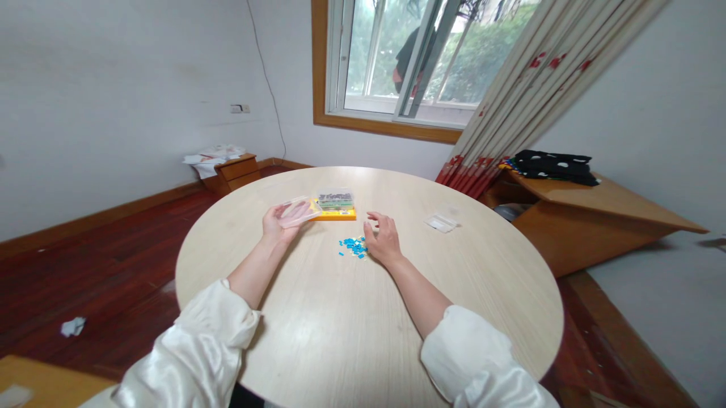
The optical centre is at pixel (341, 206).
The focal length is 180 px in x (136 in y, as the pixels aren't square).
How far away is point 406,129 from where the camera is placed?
5.427 ft

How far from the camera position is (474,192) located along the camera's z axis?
1692mm

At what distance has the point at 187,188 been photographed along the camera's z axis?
177.8 centimetres

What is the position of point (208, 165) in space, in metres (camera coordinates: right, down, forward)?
(-1.052, -0.429, 1.439)

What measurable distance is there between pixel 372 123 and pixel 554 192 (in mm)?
1439

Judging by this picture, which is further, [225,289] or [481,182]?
[481,182]

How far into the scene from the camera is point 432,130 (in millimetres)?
1621

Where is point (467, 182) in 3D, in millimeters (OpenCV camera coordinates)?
(1136, -275, 1631)

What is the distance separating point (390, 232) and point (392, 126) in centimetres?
171.6

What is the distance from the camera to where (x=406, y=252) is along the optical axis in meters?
0.404

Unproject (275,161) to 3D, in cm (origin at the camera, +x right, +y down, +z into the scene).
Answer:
(-89.9, -81.7, 249.0)

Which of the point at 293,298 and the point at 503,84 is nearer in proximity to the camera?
the point at 293,298

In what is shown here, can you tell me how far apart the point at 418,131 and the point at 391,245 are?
1775 millimetres

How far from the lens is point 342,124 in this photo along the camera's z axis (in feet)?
6.185

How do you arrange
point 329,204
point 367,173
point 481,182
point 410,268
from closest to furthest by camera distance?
point 410,268 → point 329,204 → point 367,173 → point 481,182

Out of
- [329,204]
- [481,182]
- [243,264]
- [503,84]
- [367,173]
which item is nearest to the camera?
[243,264]

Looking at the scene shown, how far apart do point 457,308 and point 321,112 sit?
2112 millimetres

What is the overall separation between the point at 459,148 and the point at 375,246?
159.3 cm

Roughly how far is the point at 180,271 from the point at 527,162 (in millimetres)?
1744

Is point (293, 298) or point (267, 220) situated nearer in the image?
point (293, 298)

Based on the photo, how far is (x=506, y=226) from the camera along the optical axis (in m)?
0.511

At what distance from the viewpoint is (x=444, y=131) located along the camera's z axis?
5.229 ft

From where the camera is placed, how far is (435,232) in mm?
465
